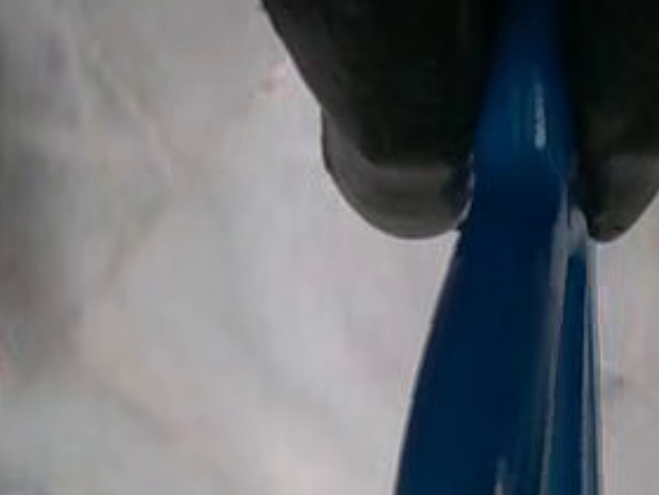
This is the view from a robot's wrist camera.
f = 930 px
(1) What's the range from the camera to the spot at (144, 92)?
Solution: Roughly 65.9 cm from the viewpoint.
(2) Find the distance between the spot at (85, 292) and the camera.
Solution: 68.5 cm, roughly.
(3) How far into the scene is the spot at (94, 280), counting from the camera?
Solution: 68.2 cm, roughly.
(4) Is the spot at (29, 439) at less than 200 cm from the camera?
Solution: yes
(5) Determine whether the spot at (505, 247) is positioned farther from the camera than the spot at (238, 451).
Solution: no
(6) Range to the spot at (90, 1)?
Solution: Depth: 65.9 cm.
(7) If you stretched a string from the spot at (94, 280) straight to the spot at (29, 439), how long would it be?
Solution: Straight line: 13.1 cm.
